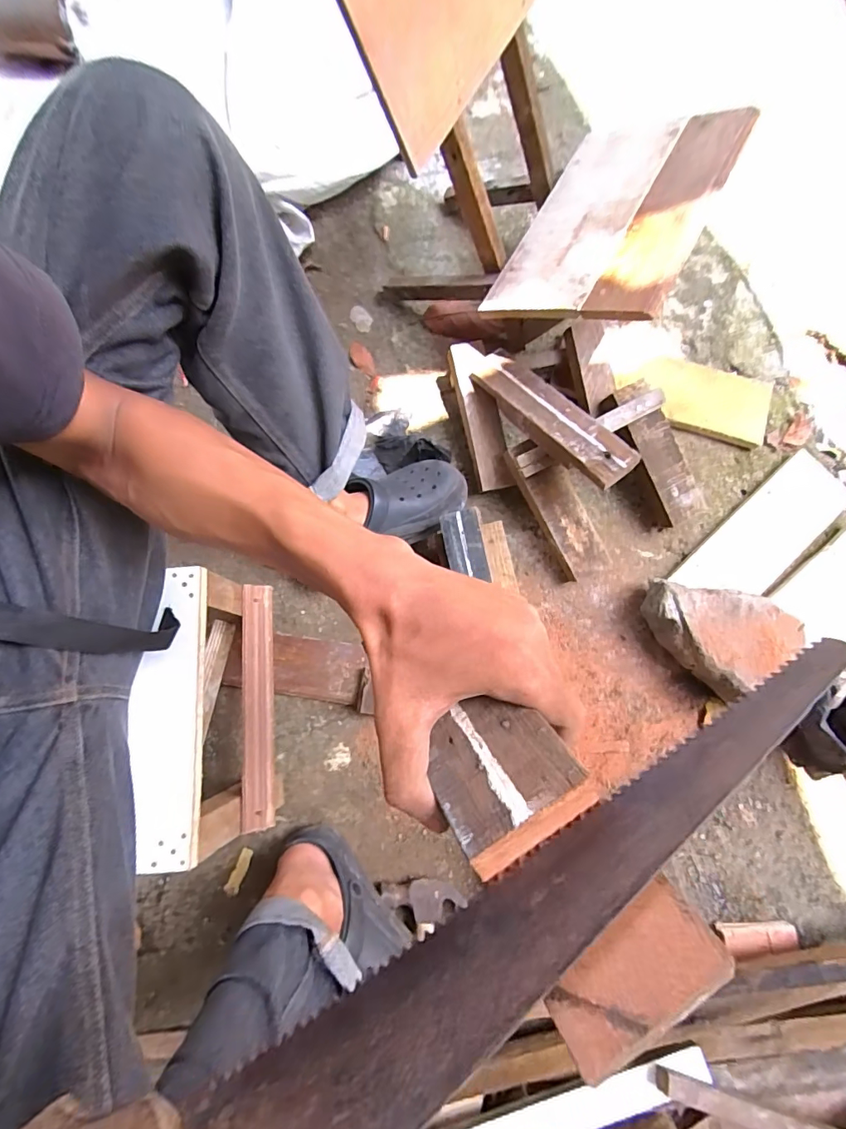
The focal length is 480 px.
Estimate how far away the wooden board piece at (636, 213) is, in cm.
61.1
